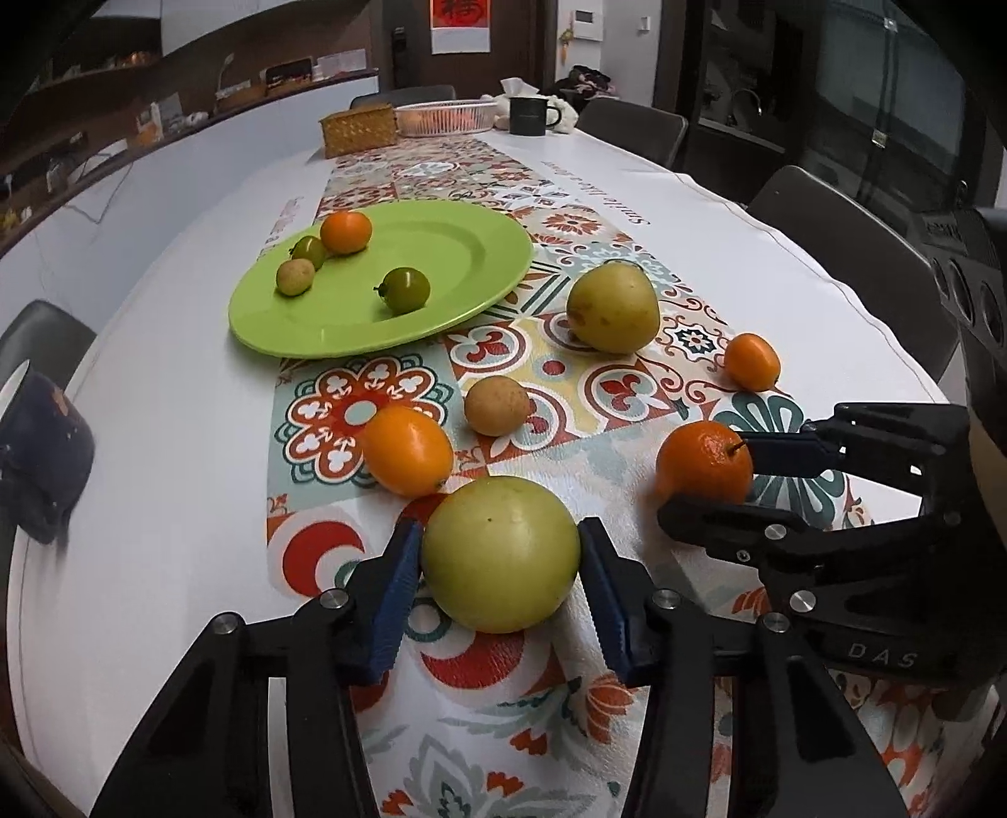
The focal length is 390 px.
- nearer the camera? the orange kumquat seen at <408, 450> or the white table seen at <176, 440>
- The orange kumquat, by the look of it.
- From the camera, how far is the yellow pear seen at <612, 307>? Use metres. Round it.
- Its depth is about 0.17 m.
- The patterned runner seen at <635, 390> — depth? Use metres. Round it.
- Maybe 0.19 m.
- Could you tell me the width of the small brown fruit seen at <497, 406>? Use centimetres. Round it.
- Roughly 3 cm.
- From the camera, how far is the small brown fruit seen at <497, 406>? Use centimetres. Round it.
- Approximately 15 cm.
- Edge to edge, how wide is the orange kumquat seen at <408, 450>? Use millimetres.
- Roughly 36 mm.
